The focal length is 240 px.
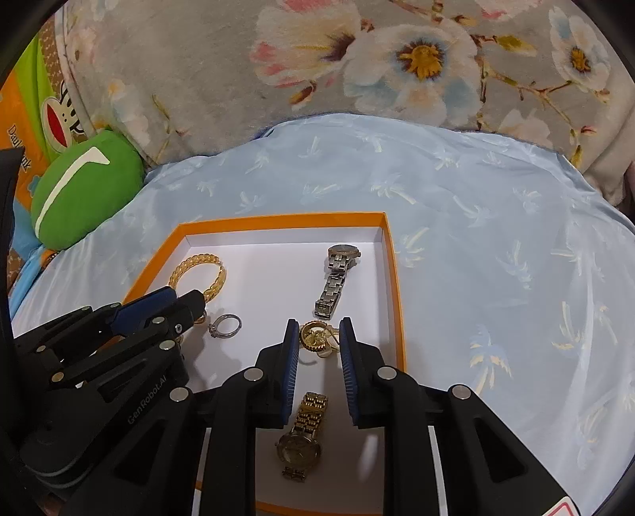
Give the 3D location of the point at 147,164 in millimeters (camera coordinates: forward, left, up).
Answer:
(457, 422, 251)

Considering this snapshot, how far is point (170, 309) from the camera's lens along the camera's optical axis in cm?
11.7

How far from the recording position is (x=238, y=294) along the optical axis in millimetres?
190

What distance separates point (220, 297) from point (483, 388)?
7.99 inches

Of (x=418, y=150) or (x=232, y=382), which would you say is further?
(x=418, y=150)

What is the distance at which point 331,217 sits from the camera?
0.206m

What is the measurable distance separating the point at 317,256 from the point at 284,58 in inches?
12.70

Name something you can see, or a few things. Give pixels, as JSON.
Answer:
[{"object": "orange cartoon-printed cushion", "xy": [18, 131]}]

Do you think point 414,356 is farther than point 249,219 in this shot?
No

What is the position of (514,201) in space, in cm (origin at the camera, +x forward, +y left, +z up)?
(21.1, -22.5, 7.5)

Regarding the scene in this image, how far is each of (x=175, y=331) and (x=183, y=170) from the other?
1.321 feet

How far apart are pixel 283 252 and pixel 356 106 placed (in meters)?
0.289

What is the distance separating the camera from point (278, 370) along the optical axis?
3.27 inches

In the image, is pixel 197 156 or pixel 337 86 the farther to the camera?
pixel 197 156

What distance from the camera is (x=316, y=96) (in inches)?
12.96

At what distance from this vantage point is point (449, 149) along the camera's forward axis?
10.80 inches

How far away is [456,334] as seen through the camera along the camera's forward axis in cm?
14.1

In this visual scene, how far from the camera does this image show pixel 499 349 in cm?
12.6
